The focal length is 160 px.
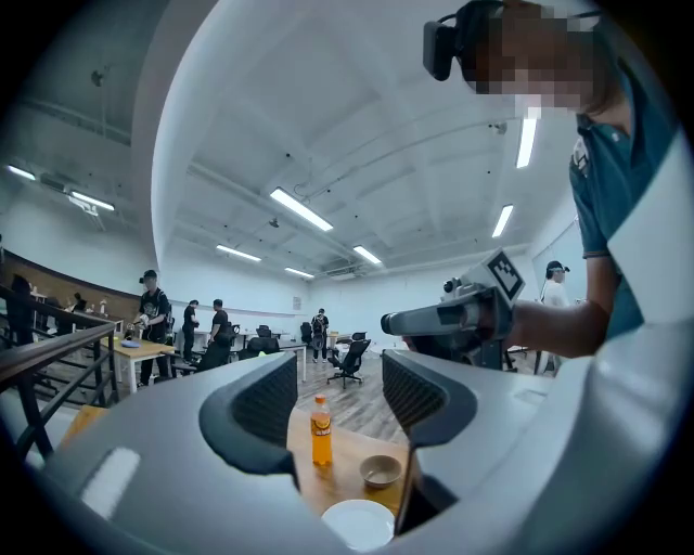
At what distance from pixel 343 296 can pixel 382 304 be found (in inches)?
64.30

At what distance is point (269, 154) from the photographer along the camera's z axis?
218.1cm

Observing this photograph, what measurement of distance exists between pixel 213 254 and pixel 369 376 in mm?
5843

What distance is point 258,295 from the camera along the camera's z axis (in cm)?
570.7

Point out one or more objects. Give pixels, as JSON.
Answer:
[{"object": "small bowl", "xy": [380, 472]}, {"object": "orange bottle", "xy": [322, 433]}]

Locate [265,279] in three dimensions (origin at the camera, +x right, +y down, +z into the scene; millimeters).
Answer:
(-3042, 160, 5994)

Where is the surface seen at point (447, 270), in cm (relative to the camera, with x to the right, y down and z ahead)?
(335.1, -14.8, 474.8)

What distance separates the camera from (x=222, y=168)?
2.221 m

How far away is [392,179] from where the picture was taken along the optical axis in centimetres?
291.8

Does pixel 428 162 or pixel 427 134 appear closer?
pixel 427 134

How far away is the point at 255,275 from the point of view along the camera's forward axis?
569.3cm

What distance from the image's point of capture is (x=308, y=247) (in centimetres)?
530.1

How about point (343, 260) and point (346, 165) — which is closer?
point (346, 165)

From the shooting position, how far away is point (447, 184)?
2.932 metres

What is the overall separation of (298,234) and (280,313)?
3.443m

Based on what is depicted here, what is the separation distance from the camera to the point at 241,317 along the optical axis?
5.073 m

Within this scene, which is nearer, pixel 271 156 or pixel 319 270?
pixel 271 156

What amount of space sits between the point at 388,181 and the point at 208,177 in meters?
3.412
